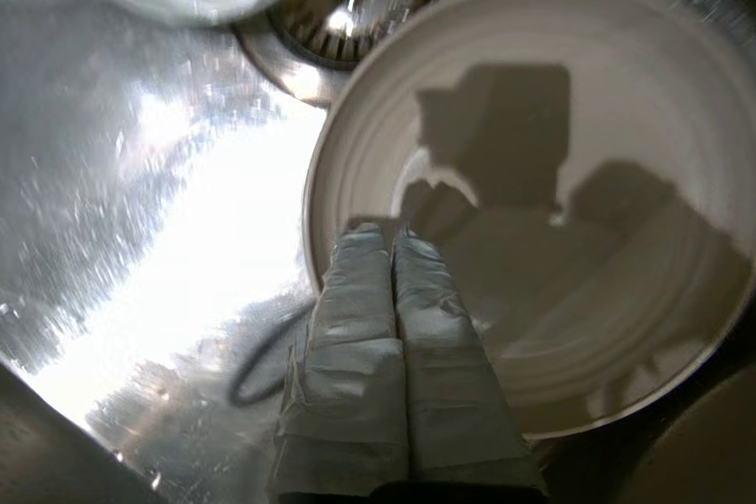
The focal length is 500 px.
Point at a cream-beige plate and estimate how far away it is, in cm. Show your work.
Location: (547, 130)
Endpoints: (370, 55), (737, 316)
Apparent size = √((737 - 370)² + (316 - 55)²) = 450 px
Real size ≈ 17.7 cm
Distance = focal length · real size / apparent size = 500 · 17.7 / 450 = 19.7 cm
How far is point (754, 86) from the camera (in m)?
0.18
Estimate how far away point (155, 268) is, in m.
0.25
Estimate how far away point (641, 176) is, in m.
0.20
